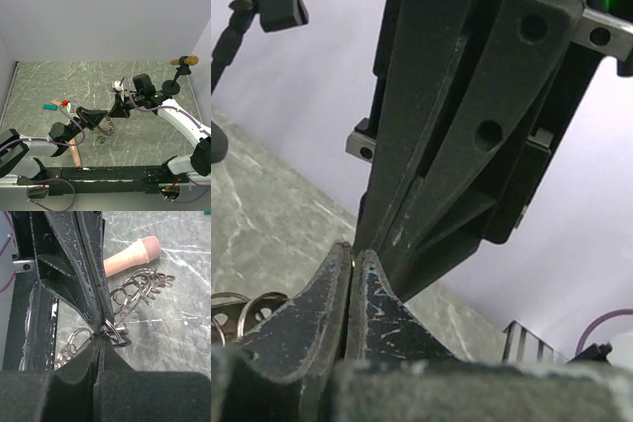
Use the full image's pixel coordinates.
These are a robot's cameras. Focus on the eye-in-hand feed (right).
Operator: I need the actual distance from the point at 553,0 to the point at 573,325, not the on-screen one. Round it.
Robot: The distance is about 66 cm.
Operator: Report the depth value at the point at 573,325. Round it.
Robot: Somewhere near 75 cm.
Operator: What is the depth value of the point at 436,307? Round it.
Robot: It's roughly 67 cm from the lens.
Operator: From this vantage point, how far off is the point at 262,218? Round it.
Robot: Roughly 59 cm.
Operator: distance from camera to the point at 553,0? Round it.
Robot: Roughly 15 cm.
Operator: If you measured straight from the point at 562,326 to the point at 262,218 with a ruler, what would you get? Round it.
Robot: It comes to 44 cm.
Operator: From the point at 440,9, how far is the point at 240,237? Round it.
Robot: I get 44 cm.
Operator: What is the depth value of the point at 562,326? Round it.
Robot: I'd say 76 cm.
